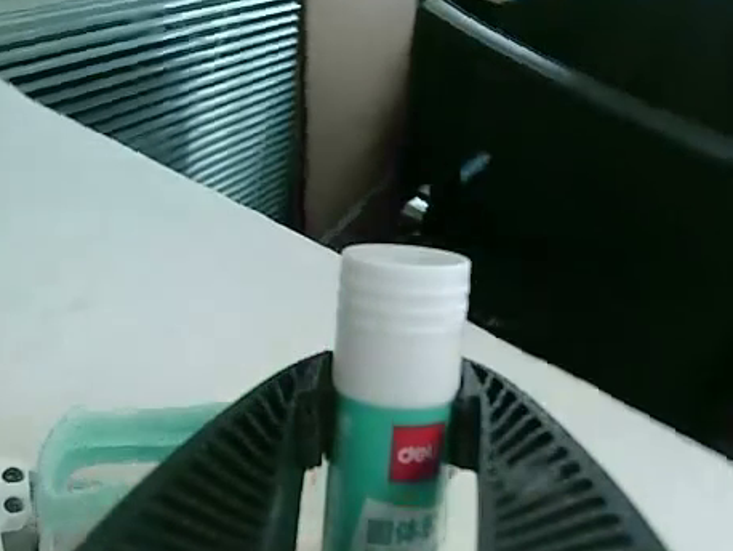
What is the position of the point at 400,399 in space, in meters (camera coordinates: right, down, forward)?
(0.006, 0.022, 0.126)

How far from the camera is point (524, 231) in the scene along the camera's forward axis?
818 millimetres

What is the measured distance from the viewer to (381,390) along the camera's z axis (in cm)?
12.6

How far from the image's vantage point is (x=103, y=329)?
1.677 ft

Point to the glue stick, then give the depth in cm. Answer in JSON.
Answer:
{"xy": [397, 341], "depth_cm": 12.6}

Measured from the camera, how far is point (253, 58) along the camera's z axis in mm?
1263

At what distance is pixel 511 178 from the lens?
788 millimetres

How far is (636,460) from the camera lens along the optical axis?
524 millimetres

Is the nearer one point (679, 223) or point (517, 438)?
point (517, 438)

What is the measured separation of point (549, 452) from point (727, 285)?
70.3cm

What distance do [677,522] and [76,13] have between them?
88.6cm

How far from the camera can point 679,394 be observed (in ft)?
2.72

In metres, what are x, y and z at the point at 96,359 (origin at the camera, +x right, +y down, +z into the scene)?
(-0.177, 0.055, 0.488)

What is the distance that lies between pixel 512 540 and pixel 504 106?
2.301ft

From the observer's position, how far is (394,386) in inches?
4.97

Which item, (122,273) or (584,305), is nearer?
(122,273)

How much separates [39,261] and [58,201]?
0.269 feet

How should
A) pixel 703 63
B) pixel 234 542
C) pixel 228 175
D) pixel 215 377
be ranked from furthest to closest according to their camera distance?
1. pixel 228 175
2. pixel 703 63
3. pixel 215 377
4. pixel 234 542
